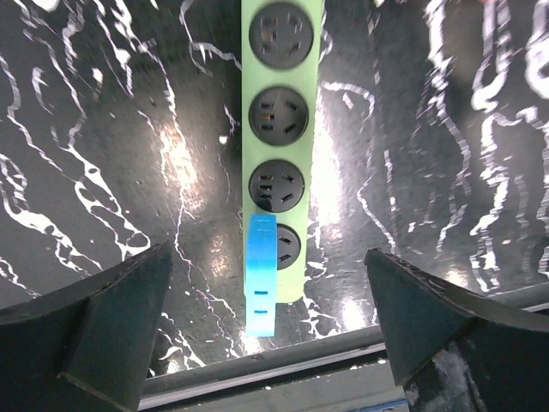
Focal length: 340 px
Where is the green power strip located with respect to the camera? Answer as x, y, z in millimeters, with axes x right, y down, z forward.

(-9, -77, 196)

